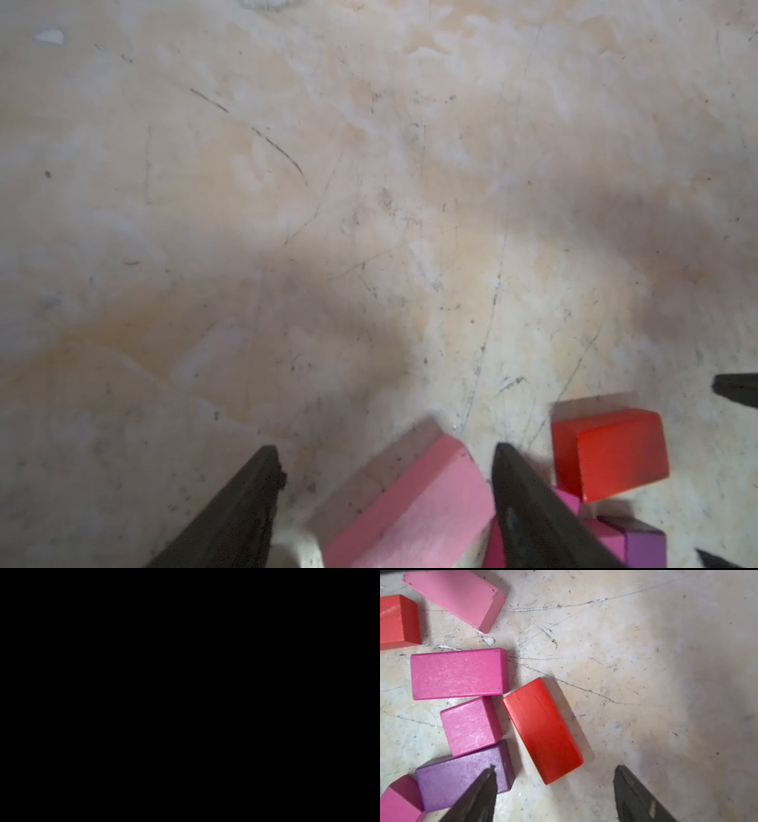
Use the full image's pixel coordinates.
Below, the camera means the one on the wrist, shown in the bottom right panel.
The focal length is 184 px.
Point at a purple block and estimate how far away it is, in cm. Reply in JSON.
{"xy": [458, 778], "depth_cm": 12.2}
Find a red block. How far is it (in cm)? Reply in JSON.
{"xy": [542, 728], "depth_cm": 12.0}
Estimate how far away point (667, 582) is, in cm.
13.4
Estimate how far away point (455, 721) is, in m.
0.122
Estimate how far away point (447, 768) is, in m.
0.123
